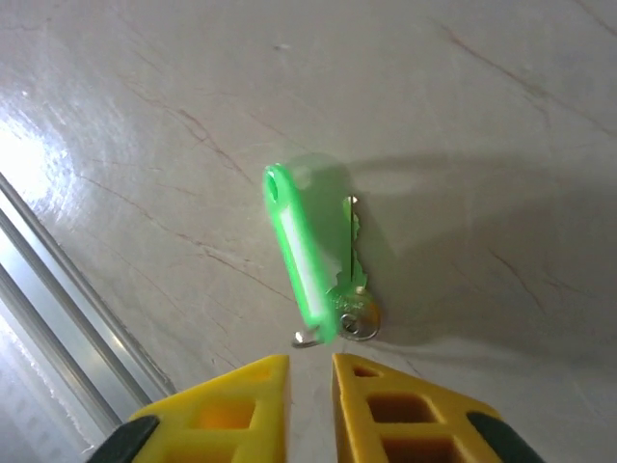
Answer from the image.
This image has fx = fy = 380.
The green key at pixel <307, 253> — depth?
A: 63 mm
B: 40 mm
C: 101 mm
C
Compute the depth of the bench at pixel <482, 115> in camera coordinates.
A: 83 mm
B: 159 mm
A
Length of the straight line joining the spot at <100, 92> and the green key at pixel <307, 253>?
A: 191 mm
B: 93 mm
B
Find the distance between the spot at <296, 180> and the camera.
A: 107 mm
B: 63 mm
A
I need to know which is nearer the camera, the spot at <150, 164> or the spot at <192, 25>.
A: the spot at <192, 25>
B: the spot at <150, 164>
A
How much distance lies between the spot at <192, 25> and the bench at pixel <482, 115>, point to point?
A: 83 mm
B: 171 mm
C: 40 mm
A
